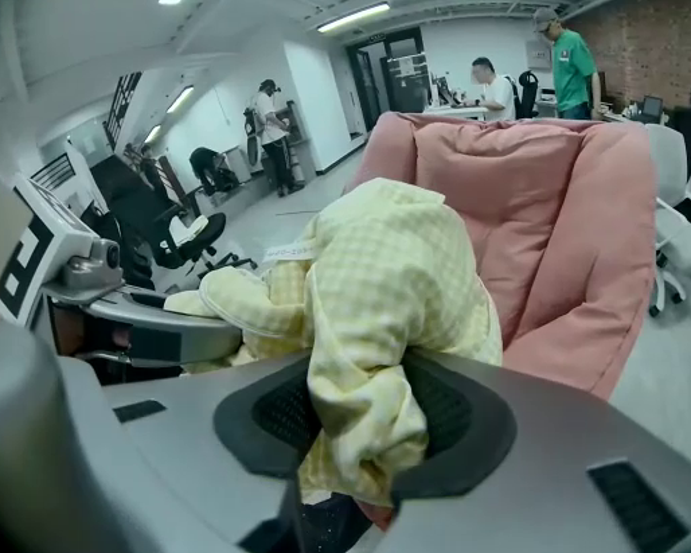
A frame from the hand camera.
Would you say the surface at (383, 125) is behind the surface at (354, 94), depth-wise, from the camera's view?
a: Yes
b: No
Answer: b
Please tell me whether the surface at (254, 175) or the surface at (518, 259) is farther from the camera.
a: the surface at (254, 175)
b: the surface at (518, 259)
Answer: a
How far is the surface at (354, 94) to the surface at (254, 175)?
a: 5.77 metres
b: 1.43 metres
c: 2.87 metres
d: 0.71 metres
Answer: c
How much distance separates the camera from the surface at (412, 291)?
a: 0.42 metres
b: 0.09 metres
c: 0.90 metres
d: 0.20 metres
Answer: b
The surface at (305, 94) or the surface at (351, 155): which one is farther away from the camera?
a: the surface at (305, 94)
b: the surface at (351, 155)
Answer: b
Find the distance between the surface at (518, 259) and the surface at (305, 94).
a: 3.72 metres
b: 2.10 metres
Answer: a
